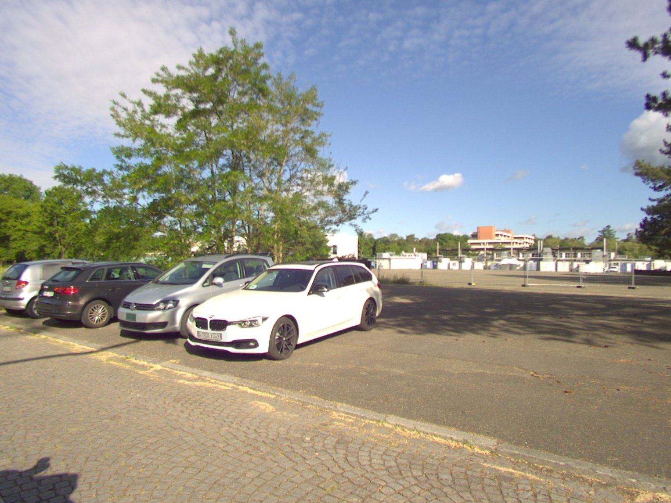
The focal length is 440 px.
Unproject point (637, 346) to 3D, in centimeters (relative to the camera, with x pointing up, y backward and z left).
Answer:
(-154, -764, -504)

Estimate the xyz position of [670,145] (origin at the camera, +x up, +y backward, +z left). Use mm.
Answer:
(9275, -41274, -30041)

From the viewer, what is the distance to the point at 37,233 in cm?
6058

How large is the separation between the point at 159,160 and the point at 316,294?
9.72 metres

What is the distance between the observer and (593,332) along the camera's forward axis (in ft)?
28.5

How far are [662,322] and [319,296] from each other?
771 cm

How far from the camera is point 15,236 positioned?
62.7 meters

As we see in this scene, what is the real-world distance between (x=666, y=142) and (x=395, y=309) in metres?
41.9

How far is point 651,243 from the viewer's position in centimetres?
3846

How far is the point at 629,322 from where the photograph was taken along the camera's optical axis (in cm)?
983

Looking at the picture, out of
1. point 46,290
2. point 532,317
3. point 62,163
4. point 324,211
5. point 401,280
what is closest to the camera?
point 46,290

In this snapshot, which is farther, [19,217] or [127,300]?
[19,217]

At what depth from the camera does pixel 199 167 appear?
17.7 meters

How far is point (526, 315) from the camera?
36.3ft

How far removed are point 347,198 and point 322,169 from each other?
1.93 meters

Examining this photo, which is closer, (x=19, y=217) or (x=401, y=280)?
(x=401, y=280)

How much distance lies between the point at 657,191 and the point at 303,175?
36233 millimetres

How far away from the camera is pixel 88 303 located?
373 inches

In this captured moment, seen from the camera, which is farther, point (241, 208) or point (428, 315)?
point (241, 208)

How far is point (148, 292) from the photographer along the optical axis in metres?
8.34

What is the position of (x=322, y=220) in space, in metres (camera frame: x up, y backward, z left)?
(1.49, -21.56, 0.64)

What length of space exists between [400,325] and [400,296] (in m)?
6.78

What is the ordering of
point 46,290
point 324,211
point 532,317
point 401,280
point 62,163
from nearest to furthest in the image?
1. point 46,290
2. point 532,317
3. point 62,163
4. point 324,211
5. point 401,280
